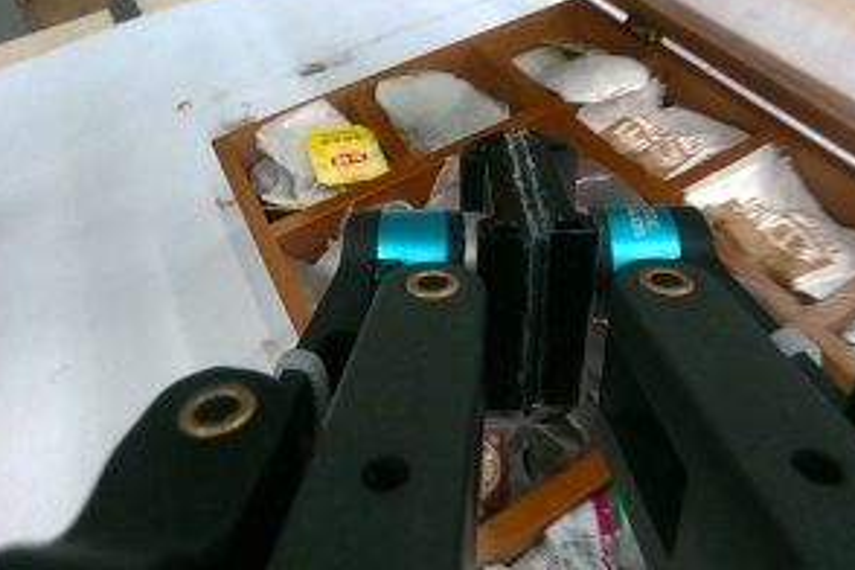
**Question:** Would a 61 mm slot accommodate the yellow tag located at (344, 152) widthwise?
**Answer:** yes

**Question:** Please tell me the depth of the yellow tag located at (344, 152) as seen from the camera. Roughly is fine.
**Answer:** 252 mm

